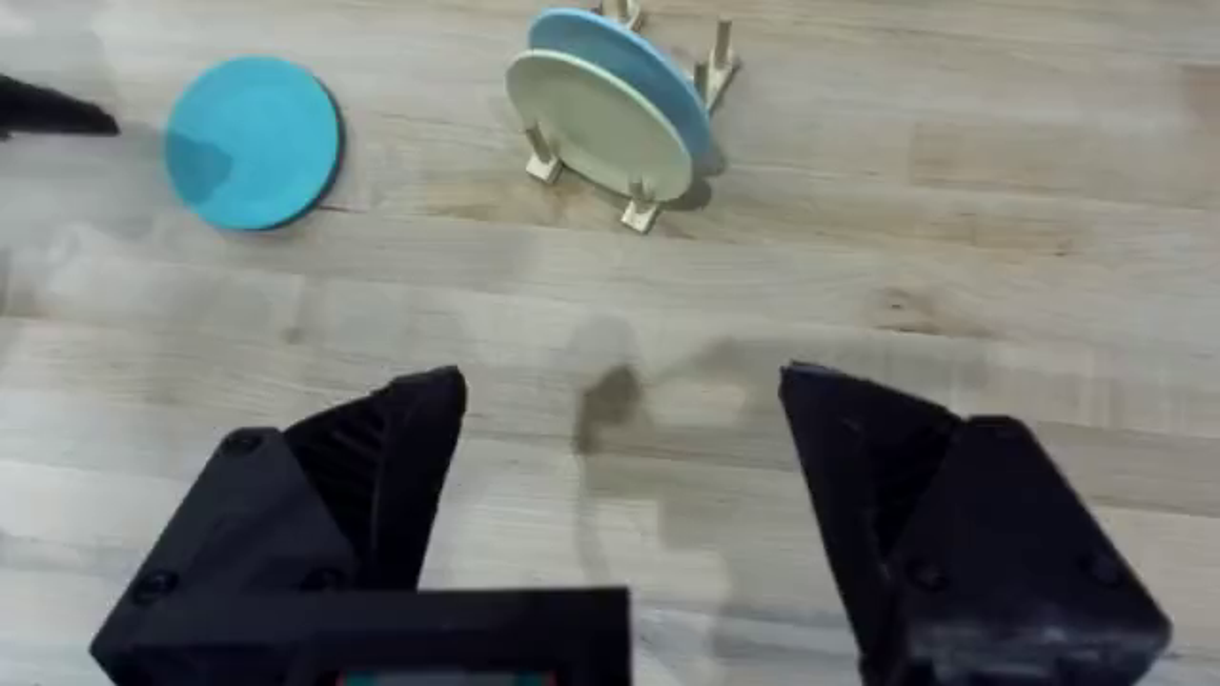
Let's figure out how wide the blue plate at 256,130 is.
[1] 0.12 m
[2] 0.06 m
1
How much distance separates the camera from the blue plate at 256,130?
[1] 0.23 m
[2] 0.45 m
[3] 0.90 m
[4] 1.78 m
2
